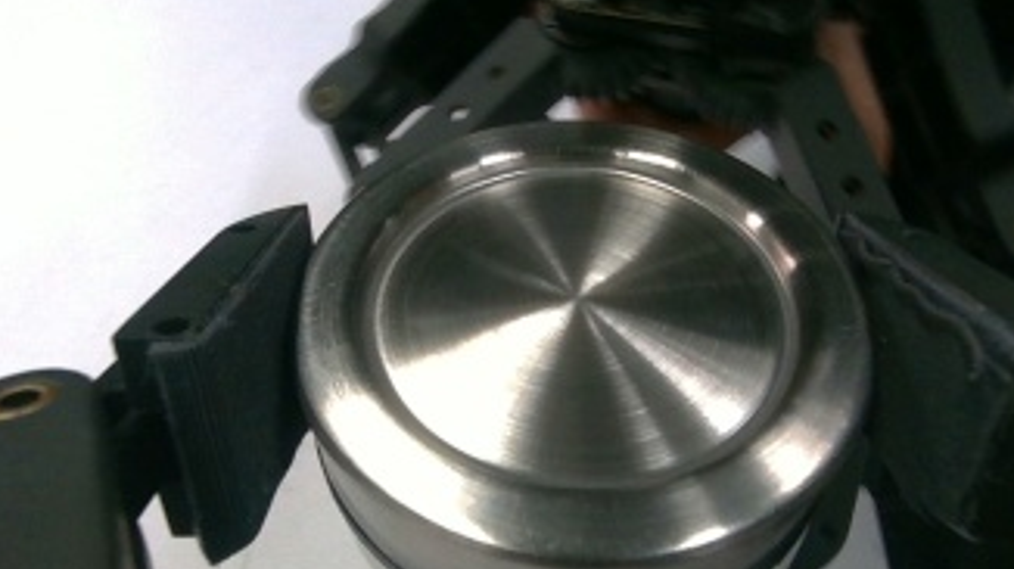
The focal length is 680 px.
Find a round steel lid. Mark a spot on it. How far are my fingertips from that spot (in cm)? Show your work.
Where the fingertips would meet: at (558, 285), depth ≈ 10.8 cm
Round steel lid: at (586, 337), depth ≈ 8.4 cm
Forward = object depth - fingertip depth = 8.4 - 10.8 = -2.4 cm
Right of the fingertips ≈ 0.2 cm
Down from the fingertips ≈ 0.7 cm
Straight-line distance = √(forward² + right² + down²) = √((-2.4)² + 0.2² + 0.7²) = 2.5 cm
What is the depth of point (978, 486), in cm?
7.3
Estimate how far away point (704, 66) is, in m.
0.119
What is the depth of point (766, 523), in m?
0.070
